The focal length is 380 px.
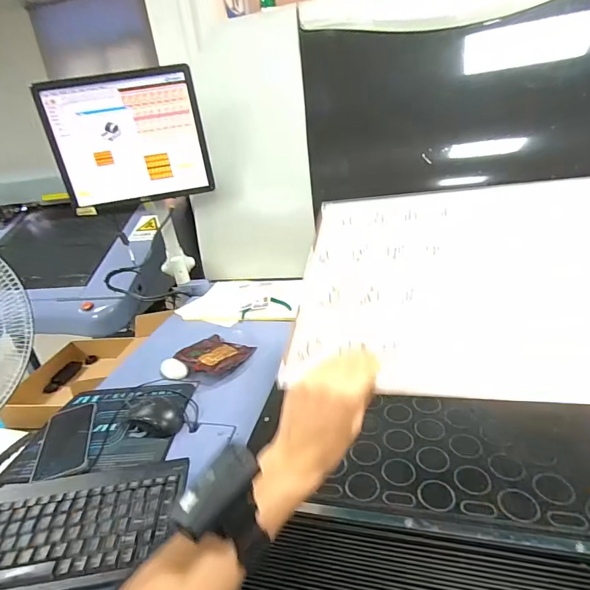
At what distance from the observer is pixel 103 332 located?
67.16 inches

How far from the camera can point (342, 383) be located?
0.361m

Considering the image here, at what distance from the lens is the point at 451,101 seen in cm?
103.8

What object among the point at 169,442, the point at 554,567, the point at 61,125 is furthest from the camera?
the point at 61,125

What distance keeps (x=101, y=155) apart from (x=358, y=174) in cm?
70.2

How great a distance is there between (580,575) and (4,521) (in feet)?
2.095

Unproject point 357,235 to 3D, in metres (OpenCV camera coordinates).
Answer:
(0.101, -0.097, 0.616)

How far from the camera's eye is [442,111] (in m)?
1.056

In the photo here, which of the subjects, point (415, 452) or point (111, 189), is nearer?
point (415, 452)

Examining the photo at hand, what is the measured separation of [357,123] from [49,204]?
2.198 m

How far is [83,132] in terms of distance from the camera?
0.969 metres

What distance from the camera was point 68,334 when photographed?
159.6 centimetres

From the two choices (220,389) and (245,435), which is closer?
(245,435)

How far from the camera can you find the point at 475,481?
1.563 feet

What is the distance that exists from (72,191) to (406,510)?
1.046 meters

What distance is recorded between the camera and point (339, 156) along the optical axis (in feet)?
3.615

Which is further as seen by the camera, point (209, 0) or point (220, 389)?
point (209, 0)

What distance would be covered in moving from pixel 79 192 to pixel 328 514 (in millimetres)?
974

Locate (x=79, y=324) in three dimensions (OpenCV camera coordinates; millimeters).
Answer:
(-938, 130, 1655)

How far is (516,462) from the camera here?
497 millimetres

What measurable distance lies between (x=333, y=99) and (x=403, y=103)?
19.5 centimetres

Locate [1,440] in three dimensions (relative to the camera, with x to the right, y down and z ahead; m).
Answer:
(-0.761, 0.377, 0.987)

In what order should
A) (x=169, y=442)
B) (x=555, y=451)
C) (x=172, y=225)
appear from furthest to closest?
(x=172, y=225)
(x=169, y=442)
(x=555, y=451)
